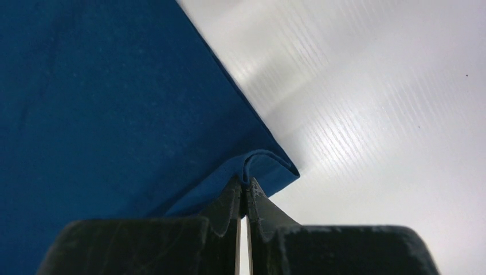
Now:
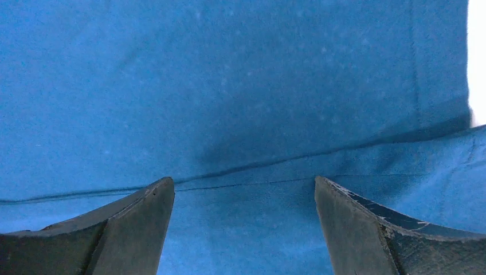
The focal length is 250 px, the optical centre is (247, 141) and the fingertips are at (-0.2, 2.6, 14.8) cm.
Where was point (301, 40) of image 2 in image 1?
[112, 77]
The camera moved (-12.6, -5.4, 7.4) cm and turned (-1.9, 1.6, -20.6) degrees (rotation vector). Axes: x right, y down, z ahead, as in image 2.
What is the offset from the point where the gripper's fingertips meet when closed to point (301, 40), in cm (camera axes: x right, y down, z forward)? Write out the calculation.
Same point in image 1: (112, 77)
Lens distortion: small
With the camera's turn undone = (112, 77) rotated by (1.9, -1.6, 20.6) degrees = (135, 21)
Shift in x = 135 − 301 = -166 px
Pixels from centre = 135 − 247 = -112 px
Depth = (focal length × move right − pixels from centre × move ahead) / shift = (250 × (-12.6) − (-112) × 7.4) / (-166) = (-3150 − (-828.8)) / (-166) = -2321.2 / (-166) = 14.0 cm
Right of the camera = (x − centre x) × depth / focal length = (301 − 247) × 14.0 / 250 = 3.0 cm
Down from the camera = (y − centre y) × depth / focal length = (40 − 141) × 14.0 / 250 = -5.7 cm
Offset = (right, down, depth) − fingertips = (3.0, -5.7, 14.0) − (-0.2, 2.6, 14.8) = (3.2, -8.3, -0.8) cm
Would the fingertips close on that exact spot? no
